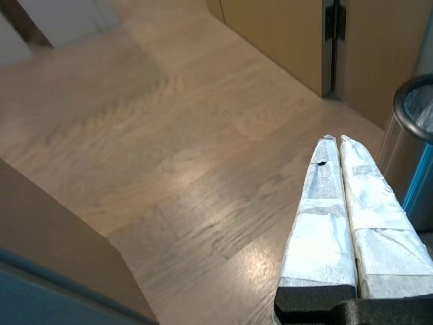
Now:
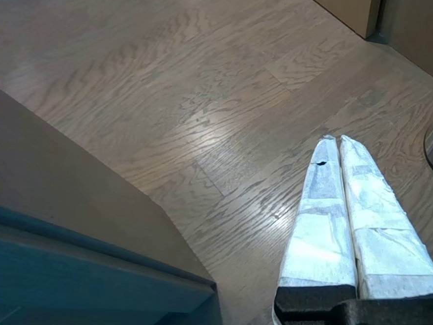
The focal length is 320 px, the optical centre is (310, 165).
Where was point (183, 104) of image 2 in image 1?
[152, 155]
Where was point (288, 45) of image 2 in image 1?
[253, 103]
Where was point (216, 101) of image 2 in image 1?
[183, 151]
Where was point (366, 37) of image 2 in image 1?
[323, 95]
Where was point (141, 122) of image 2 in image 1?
[111, 170]
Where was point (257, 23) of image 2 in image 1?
[228, 85]
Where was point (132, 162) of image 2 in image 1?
[97, 207]
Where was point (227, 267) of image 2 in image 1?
[173, 308]
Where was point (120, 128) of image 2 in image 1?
[91, 176]
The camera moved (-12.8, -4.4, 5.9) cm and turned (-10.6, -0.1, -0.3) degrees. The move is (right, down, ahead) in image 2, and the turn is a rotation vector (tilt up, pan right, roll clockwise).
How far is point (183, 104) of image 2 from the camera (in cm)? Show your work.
In image 1: (152, 155)
Lens distortion: small
Corrected for the turn = (152, 155) rotated by (10.6, 0.1, 0.3) degrees = (149, 94)
Disparity in x = 149 − 183 = -34 px
Pixels from centre = 149 − 310 = -161 px
Depth = (focal length × move right − pixels from centre × move ahead) ÷ disparity = (320 × (-12.8) − (-161) × 5.9) ÷ (-34) = (-4096 − (-949.9)) ÷ (-34) = -3146.1 ÷ (-34) = 92.5 cm
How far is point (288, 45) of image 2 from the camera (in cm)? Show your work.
In image 1: (253, 103)
Lens distortion: small
Corrected for the turn = (253, 103) rotated by (10.6, 0.1, 0.3) degrees = (251, 38)
Disparity in x = 251 − 288 = -37 px
Pixels from centre = 251 − 310 = -59 px
Depth = (focal length × move right − pixels from centre × move ahead) ÷ disparity = (320 × (-12.8) − (-59) × 5.9) ÷ (-37) = (-4096 − (-348.1)) ÷ (-37) = -3747.9 ÷ (-37) = 101.3 cm
